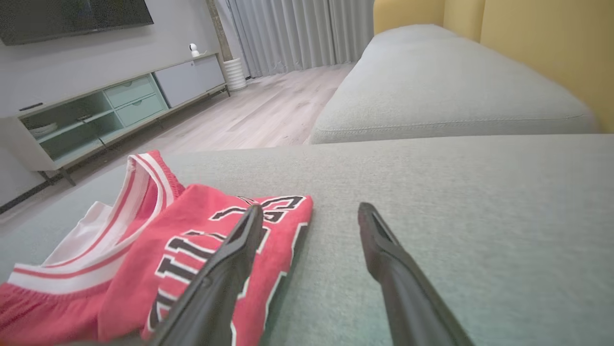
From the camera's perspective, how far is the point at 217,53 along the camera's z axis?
8.727 ft

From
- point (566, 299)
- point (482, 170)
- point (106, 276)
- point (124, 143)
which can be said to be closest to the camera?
point (566, 299)

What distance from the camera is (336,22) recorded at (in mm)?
3015

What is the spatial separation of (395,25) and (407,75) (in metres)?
2.07

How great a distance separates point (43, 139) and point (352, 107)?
1851mm

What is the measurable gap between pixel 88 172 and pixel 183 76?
118.2 centimetres

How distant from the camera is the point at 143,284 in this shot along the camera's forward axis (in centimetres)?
14.6

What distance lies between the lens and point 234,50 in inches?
131.22

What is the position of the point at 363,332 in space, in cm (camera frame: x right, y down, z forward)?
(3.2, 8.0, 13.4)

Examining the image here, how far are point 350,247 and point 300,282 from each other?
46 mm

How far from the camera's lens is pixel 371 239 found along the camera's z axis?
0.296ft

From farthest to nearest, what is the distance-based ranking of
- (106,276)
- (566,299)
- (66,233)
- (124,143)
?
(124,143) > (66,233) > (106,276) > (566,299)

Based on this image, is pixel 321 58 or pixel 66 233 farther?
pixel 321 58

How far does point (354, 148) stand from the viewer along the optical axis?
0.34 metres

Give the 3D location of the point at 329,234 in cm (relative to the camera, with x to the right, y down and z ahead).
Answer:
(1.8, 3.5, 19.7)

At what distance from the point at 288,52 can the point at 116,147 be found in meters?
2.56

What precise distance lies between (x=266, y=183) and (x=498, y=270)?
0.23 meters

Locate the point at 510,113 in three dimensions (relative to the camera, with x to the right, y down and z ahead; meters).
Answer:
(0.363, -0.141, 0.411)

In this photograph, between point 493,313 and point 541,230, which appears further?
point 541,230

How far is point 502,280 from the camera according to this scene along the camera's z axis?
140 millimetres

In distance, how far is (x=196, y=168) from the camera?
38.3cm

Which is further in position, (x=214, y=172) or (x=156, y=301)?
(x=214, y=172)

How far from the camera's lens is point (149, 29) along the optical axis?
7.289 feet
